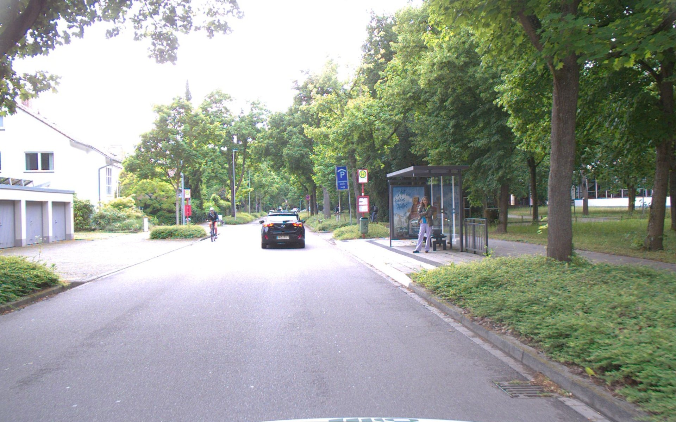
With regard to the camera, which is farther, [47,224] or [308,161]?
[308,161]

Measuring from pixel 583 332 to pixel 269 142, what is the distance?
155 feet

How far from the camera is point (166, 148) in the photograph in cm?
3184

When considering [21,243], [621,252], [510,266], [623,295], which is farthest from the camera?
[21,243]

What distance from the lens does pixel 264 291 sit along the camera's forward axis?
34.8ft

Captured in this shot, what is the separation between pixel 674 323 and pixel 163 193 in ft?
200

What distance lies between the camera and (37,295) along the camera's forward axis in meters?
10.6

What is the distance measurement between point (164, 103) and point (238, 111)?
33618mm

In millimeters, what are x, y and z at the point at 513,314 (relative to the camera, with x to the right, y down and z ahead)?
(2035, 1231, 6825)

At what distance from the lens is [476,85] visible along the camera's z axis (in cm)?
2475

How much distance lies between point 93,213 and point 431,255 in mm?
31472

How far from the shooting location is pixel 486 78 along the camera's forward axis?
22126 millimetres

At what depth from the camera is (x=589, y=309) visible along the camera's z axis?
5826 millimetres

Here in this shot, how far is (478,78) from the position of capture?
21782mm

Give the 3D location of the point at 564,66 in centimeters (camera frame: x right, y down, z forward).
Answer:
(320, -194, 821)

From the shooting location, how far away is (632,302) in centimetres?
548

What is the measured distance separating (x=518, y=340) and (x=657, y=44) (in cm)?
376

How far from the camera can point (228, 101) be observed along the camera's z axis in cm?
7015

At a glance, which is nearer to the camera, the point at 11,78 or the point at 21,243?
the point at 11,78

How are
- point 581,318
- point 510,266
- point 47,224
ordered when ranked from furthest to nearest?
point 47,224
point 510,266
point 581,318

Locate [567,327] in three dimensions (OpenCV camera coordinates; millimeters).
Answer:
(2156, 1098, 5465)

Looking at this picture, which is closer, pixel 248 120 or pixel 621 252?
pixel 621 252

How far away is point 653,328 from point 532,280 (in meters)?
2.90
